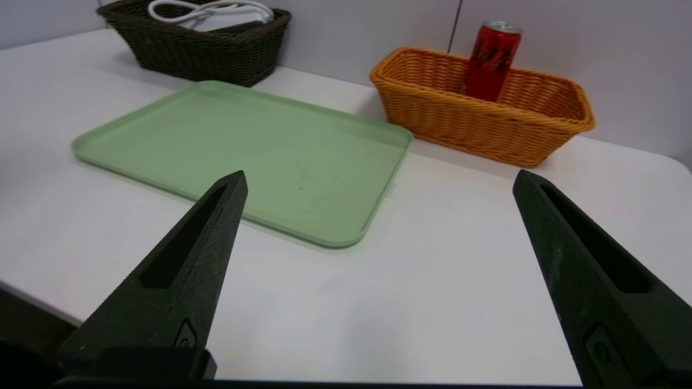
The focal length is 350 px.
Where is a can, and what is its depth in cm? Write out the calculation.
Location: (490, 60)
Edge pixels: (471, 54), (510, 67)
Size in the image = √((510 - 471)² + (67 - 54)²) = 41 px
Actual size ≈ 5.5 cm
Distance = focal length × actual size / size in the image = 350 × 5.5 / 41 = 47.0 cm
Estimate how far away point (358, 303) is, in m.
0.295
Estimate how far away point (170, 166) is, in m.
0.420
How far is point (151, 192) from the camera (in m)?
0.384
